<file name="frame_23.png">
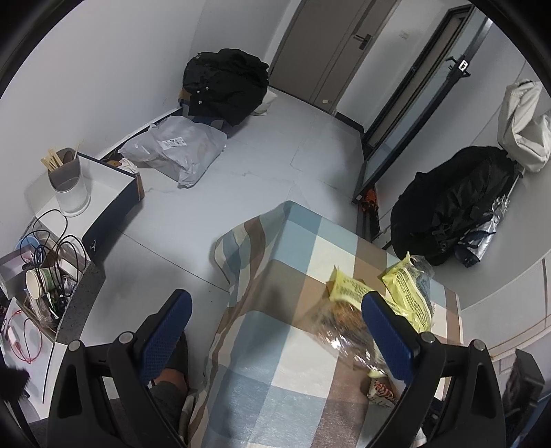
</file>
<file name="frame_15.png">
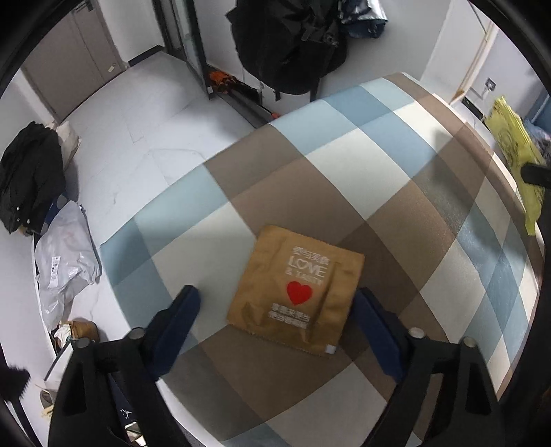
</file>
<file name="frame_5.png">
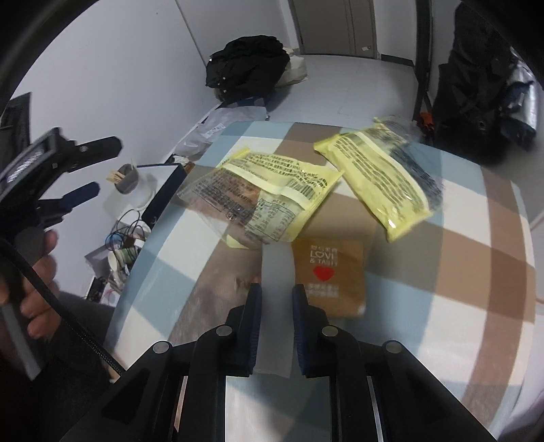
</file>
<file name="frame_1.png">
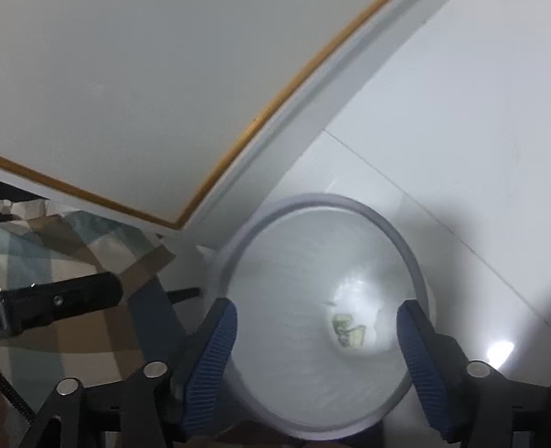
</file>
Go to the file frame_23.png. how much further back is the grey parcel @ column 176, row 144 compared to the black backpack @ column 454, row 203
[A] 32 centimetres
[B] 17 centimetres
A
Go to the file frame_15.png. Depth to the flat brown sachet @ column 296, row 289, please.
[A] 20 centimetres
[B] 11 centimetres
B
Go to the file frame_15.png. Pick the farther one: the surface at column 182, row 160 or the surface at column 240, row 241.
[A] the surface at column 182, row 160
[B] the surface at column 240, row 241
A
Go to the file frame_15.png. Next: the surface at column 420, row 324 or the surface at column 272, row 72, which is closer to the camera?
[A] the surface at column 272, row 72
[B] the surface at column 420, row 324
B
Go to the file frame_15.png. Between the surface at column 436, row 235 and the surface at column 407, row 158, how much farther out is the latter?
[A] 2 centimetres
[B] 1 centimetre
A
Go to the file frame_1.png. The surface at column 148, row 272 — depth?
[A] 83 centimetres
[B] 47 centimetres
B
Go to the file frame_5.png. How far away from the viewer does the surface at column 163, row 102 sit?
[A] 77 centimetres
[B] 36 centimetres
A
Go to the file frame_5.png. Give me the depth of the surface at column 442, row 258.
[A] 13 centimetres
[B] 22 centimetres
A
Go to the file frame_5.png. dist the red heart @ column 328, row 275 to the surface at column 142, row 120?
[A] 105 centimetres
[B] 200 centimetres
A
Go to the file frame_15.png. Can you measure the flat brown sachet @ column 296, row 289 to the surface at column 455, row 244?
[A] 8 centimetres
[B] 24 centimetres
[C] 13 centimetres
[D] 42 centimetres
C
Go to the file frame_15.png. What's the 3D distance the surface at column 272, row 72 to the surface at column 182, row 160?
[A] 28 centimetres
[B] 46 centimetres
B
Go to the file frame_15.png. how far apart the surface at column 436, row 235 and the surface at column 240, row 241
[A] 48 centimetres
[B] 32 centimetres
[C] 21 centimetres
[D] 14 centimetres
D
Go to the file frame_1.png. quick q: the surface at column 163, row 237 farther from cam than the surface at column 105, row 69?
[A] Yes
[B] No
A
